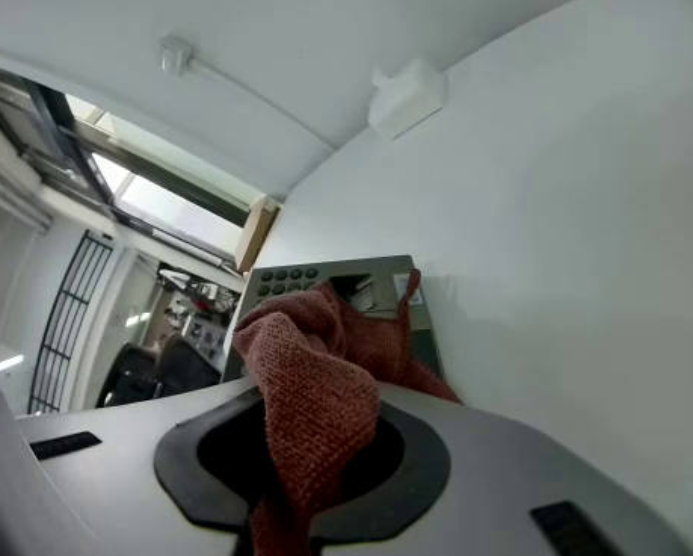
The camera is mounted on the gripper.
Can you tell if the rust-red cloth at [313, 399] is more than 0.12m away from the camera? Return a boolean. false
Tell me the distance between the camera and the spot at pixel [351, 206]. 0.346m
What is the distance between the camera and the spot at pixel [277, 455]? 0.062m
The spot at pixel [479, 263] vs the spot at pixel [107, 127]: is the first one nearer the camera? Return a boolean. true
Which one is less deep in the scene, the spot at pixel [201, 342] or the spot at pixel [292, 455]? the spot at pixel [292, 455]
how far apart the rust-red cloth at [313, 399] and the spot at pixel [351, 206] 0.314m
Give the depth of the spot at pixel [483, 118] relative to the camera. 0.190m
Kindly provide the distance between the spot at pixel [479, 263] and the spot at pixel [107, 127]. 2.144m
